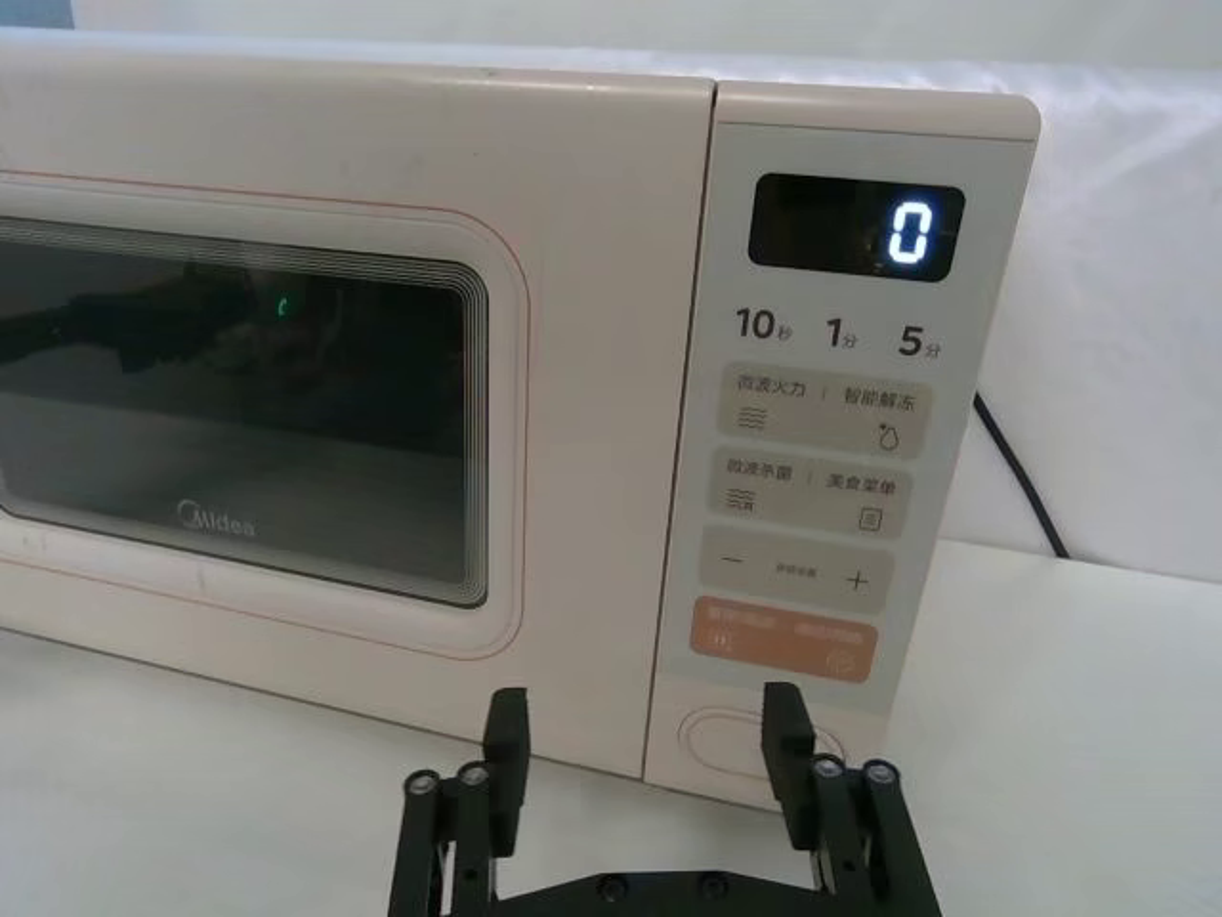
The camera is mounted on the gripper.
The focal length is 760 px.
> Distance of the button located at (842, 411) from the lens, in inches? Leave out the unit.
8.5
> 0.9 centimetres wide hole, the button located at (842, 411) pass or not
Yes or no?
No
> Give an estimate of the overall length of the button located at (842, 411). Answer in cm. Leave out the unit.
5.8
